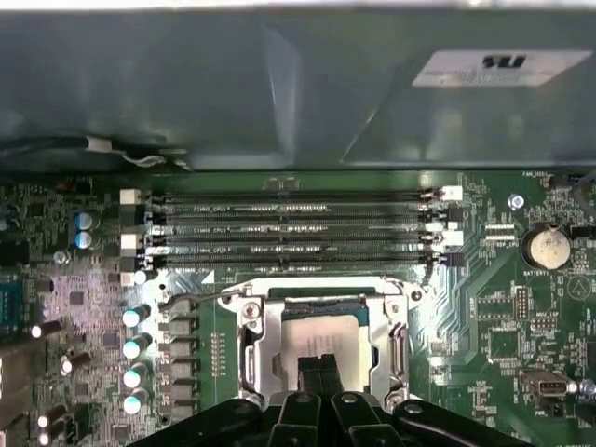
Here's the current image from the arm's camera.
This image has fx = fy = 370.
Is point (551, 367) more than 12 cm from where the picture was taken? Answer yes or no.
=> Yes.
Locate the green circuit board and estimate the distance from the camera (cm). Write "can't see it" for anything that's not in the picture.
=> (503, 318), 18.6 cm
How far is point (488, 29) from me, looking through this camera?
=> 6.2 cm.
